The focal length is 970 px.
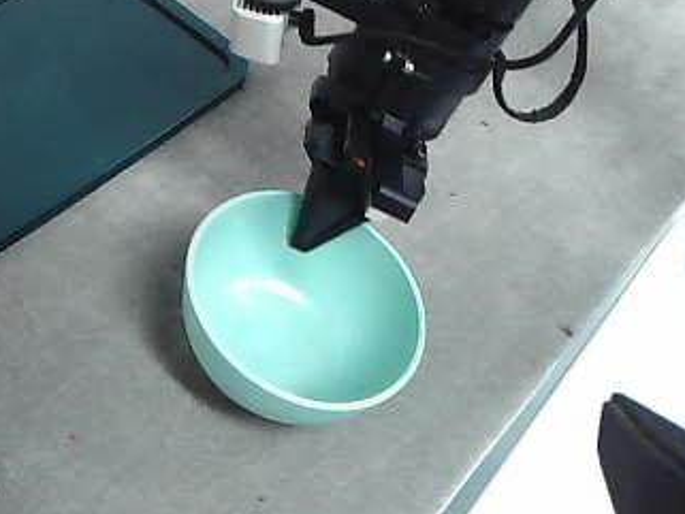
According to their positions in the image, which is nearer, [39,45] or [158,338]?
[158,338]

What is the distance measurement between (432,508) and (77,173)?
26.0 centimetres

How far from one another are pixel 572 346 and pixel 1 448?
0.311 meters

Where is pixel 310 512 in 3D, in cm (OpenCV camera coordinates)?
(-1.5, 11.8, 45.9)

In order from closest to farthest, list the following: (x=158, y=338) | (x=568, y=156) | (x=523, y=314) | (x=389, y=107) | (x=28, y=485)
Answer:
(x=28, y=485) → (x=389, y=107) → (x=158, y=338) → (x=523, y=314) → (x=568, y=156)

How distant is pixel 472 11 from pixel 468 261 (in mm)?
194

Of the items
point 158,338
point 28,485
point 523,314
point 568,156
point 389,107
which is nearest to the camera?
point 28,485

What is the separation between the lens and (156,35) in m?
0.620

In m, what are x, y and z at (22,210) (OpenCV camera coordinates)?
(-0.173, -0.025, 0.512)

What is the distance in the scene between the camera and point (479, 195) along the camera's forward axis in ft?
2.014

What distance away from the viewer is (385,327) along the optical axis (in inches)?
19.17

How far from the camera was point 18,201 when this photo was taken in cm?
51.4

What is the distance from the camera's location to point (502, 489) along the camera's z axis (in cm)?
49.6

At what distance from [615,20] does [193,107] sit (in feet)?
1.187

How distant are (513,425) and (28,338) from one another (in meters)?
0.252

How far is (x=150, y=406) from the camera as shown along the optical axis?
46.8 centimetres

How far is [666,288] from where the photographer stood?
60.2 cm

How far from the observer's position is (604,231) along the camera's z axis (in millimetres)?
622

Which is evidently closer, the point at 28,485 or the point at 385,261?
the point at 28,485

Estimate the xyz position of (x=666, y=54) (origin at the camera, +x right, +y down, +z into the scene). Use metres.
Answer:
(0.243, -0.154, 0.755)

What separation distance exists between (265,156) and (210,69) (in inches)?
3.03

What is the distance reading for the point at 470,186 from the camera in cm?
61.6

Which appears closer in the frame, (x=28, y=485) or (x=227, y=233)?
(x=28, y=485)
